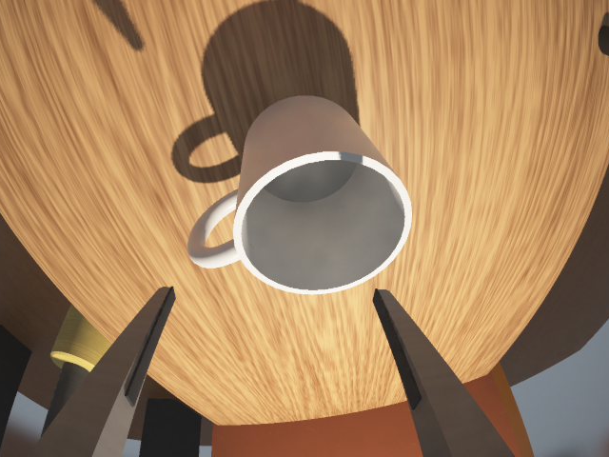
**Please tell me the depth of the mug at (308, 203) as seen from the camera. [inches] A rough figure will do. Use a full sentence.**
Measured from the camera, the mug at (308, 203) is 8 in away.

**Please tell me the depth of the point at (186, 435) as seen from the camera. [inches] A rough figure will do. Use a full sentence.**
Measured from the camera, the point at (186, 435) is 82 in away.

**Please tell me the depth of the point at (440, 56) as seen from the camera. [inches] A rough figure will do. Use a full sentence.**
Measured from the camera, the point at (440, 56) is 6 in away.

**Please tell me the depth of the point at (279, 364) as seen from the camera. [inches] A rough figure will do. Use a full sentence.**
Measured from the camera, the point at (279, 364) is 13 in away.

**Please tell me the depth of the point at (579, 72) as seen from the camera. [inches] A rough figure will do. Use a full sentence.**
Measured from the camera, the point at (579, 72) is 6 in away.

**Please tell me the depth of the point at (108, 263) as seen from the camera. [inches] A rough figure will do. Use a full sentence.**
Measured from the camera, the point at (108, 263) is 8 in away.

